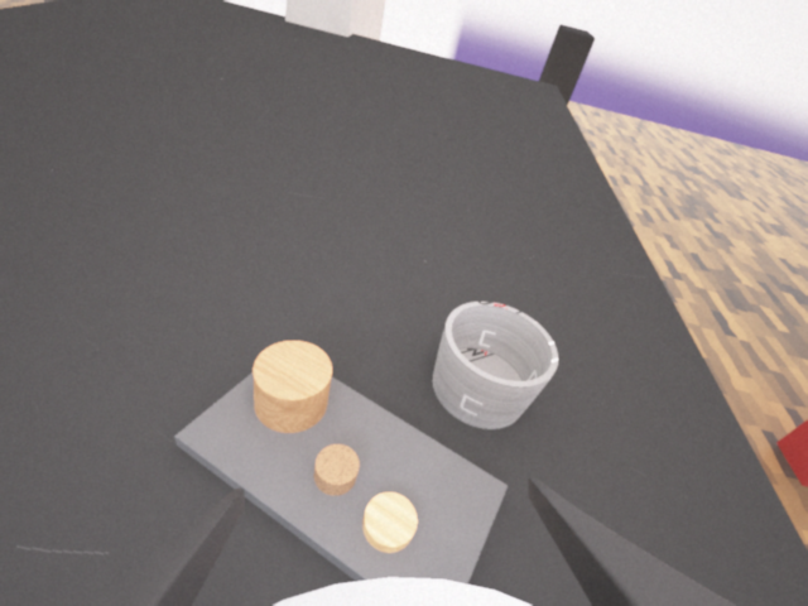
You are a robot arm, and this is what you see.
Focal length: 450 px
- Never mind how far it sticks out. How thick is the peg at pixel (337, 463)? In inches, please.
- 0.9 in.
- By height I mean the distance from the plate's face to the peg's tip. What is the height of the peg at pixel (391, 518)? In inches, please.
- 0.3 in.
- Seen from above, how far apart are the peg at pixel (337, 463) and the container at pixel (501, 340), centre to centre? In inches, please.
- 4.9 in.
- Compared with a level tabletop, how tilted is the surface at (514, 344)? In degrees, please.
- 86°.
